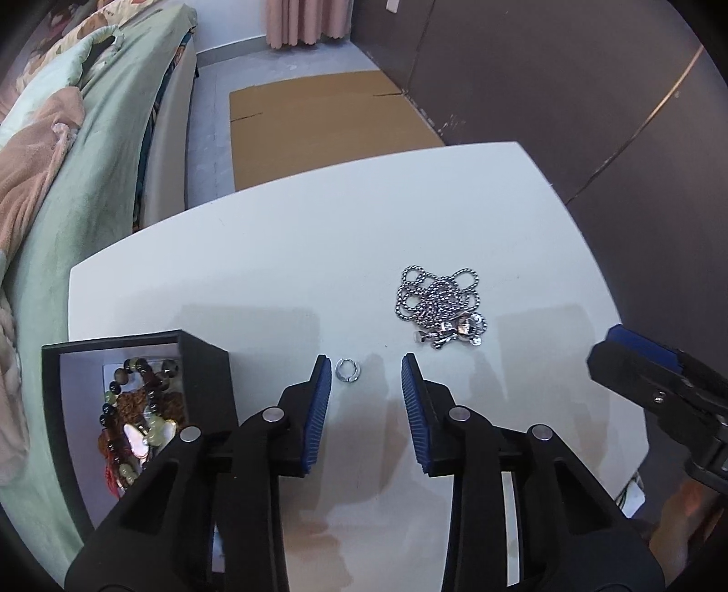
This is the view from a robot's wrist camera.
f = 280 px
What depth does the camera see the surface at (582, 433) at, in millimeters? Approx. 146 mm
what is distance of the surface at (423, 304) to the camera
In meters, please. Approx. 0.166 m
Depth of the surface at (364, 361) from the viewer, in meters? Approx. 0.152 m
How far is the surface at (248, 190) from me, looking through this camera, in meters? Approx. 0.179 m
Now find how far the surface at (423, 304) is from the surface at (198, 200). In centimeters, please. Approx. 77.3 cm
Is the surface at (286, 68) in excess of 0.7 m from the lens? Yes
